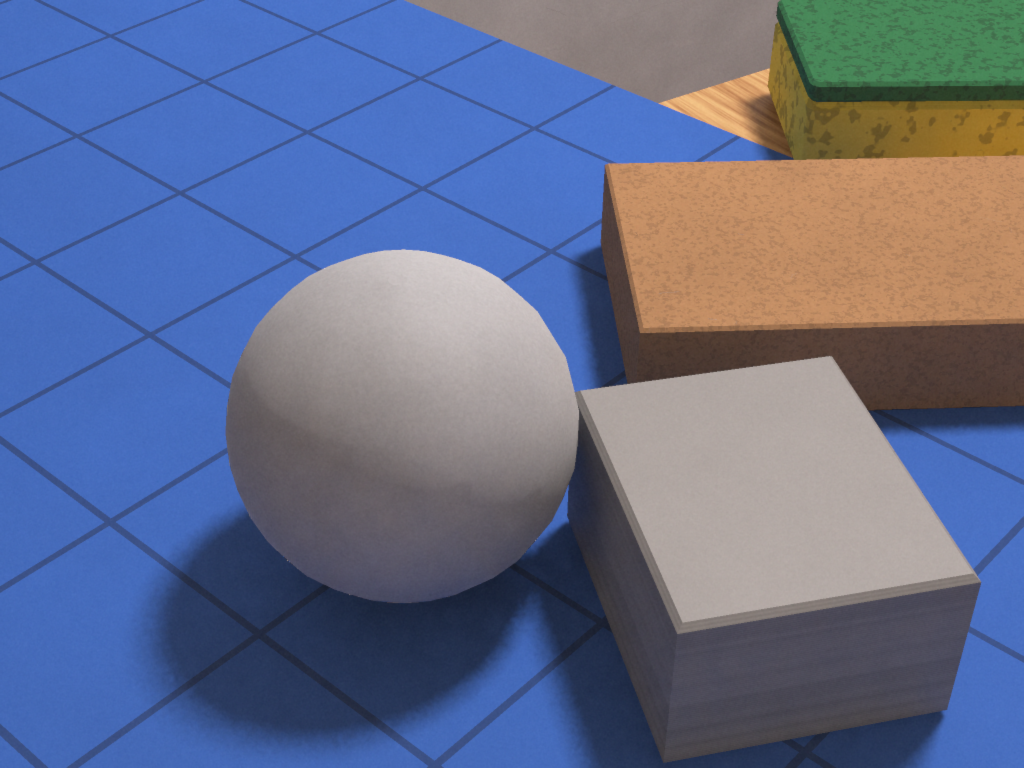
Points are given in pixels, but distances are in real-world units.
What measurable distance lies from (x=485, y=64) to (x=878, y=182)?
0.152 meters

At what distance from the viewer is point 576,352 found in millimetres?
377

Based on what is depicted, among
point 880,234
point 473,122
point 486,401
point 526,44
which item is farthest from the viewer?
point 526,44

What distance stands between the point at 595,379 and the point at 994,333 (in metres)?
0.090

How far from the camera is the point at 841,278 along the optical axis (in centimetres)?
35.9

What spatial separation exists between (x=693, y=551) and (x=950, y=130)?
8.20 inches

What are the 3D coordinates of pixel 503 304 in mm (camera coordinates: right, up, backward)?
(-2, 14, -286)

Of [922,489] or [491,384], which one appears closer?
[491,384]

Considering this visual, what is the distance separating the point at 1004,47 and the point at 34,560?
0.965 ft

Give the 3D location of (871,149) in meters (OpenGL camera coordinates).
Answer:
(0.099, 0.065, -0.436)

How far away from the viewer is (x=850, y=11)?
1.508 ft

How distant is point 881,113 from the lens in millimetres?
430

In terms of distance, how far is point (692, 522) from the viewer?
279 mm

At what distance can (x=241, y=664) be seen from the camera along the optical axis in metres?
0.298

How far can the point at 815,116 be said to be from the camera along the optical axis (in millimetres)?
429

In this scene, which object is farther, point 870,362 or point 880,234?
point 880,234

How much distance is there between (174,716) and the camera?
0.288m
